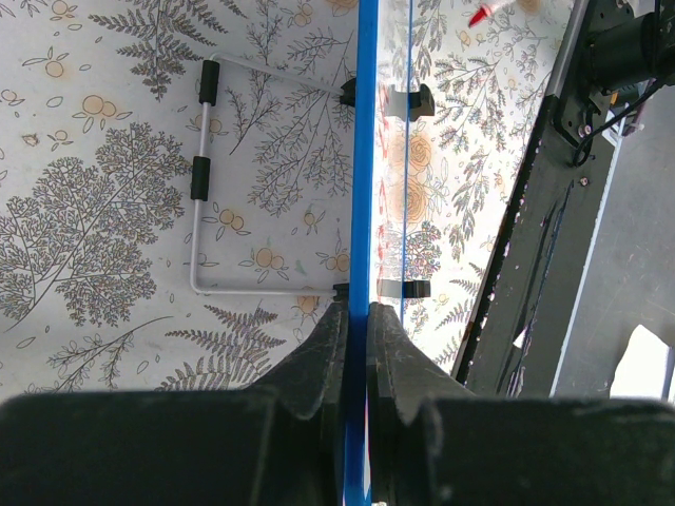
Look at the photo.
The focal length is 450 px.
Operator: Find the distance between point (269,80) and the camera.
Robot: 31.3cm
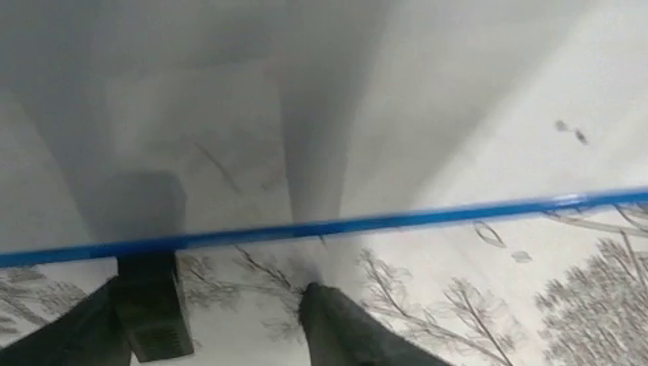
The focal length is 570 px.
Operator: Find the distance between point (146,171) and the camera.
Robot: 12.9cm
